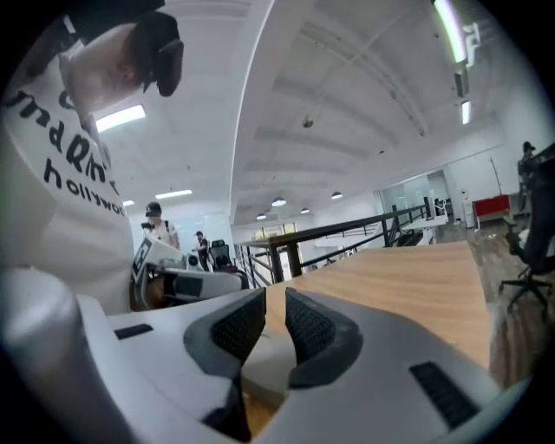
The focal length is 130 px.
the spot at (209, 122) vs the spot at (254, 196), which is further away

the spot at (254, 196)

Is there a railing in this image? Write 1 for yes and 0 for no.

1

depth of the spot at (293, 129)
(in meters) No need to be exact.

around 2.8 m

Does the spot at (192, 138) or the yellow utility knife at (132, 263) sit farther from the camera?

not in the image

